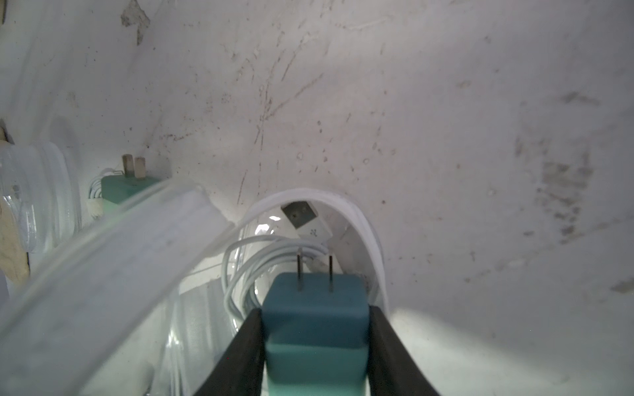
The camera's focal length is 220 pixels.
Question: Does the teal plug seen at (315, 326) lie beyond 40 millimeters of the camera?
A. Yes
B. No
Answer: A

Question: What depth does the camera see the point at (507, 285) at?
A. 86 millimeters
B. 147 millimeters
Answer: A

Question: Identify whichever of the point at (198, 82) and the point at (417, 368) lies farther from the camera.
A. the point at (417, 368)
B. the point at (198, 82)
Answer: B

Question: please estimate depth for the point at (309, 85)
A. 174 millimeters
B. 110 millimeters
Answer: B

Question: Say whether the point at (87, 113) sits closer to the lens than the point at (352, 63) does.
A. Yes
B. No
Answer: B

